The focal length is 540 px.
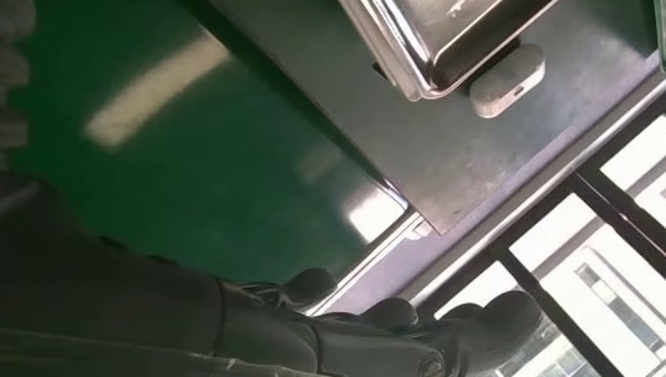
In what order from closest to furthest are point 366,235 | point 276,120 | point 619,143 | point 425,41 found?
point 425,41 → point 276,120 → point 366,235 → point 619,143

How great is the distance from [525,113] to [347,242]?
268mm

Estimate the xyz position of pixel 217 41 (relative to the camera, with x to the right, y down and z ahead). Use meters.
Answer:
(-0.081, -0.104, 0.388)

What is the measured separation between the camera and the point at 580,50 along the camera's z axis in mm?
559

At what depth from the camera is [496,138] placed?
59.2 cm

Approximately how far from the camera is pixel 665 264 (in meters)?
2.06

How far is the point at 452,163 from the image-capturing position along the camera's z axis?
57.6cm

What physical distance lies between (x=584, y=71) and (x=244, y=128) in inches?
15.64

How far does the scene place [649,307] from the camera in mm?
2075

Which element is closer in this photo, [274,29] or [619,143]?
[274,29]

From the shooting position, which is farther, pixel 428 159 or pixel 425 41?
pixel 428 159

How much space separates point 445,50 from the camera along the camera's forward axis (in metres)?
0.32

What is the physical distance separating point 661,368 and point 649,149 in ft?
3.02

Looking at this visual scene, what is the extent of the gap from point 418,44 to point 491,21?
57mm

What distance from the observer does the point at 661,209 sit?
85.31 inches

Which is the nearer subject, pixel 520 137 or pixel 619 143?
pixel 520 137

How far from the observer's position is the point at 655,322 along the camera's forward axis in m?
2.05

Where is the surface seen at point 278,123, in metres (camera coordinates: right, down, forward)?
(-0.047, -0.057, 0.479)

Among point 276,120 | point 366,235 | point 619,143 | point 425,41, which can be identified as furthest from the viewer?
point 619,143

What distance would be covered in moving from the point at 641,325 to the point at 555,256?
1.421 feet

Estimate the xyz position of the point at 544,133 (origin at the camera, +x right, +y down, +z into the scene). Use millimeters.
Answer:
(265, -69, 644)

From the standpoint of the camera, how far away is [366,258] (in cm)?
73.3

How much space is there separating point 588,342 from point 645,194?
0.69 m
